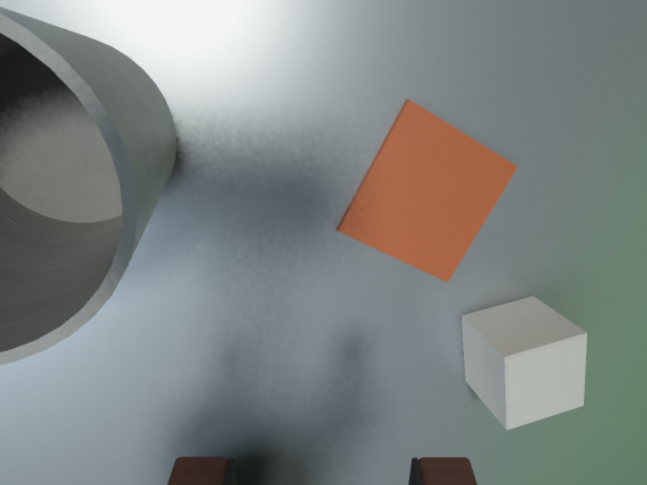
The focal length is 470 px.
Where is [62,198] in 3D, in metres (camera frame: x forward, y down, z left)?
(0.190, -0.018, 0.105)

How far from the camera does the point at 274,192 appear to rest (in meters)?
0.212

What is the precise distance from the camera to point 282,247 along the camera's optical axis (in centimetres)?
22.1

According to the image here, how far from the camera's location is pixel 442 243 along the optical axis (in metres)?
0.235

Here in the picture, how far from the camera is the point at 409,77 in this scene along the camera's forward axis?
208 millimetres

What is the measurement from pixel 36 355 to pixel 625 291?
12.53 inches

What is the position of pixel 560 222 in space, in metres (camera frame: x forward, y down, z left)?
(0.251, -0.011, -0.129)

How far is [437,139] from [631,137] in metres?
0.113

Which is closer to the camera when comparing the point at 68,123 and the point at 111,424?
the point at 68,123

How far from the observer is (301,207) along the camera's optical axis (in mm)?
217

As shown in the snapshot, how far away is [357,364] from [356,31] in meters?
0.165

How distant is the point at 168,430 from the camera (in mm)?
240

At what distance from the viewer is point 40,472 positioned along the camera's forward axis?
0.232 metres

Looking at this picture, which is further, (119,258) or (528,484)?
(528,484)

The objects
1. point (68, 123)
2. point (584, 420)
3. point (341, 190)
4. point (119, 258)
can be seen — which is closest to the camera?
point (119, 258)

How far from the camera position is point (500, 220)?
242mm

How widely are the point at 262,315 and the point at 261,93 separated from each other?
0.104 meters
